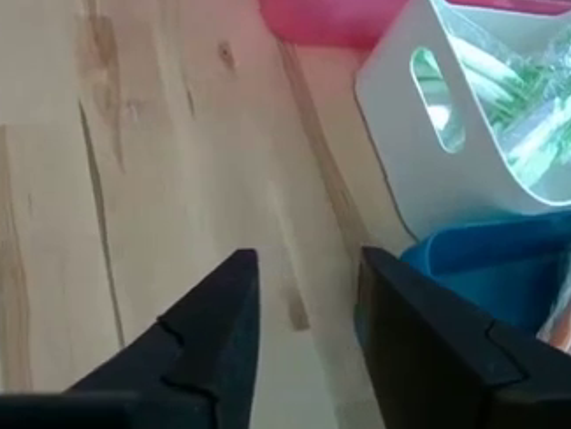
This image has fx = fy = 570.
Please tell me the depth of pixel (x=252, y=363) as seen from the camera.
Estimated at 3.7 inches.
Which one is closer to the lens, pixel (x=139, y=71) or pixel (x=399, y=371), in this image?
Pixel (x=399, y=371) is closer to the camera.
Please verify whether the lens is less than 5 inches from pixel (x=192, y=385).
yep
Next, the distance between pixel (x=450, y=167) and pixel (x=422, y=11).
Somewhere around 3.2 inches.
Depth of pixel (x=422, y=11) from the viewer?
Pixel (x=422, y=11) sits about 11.3 inches away.
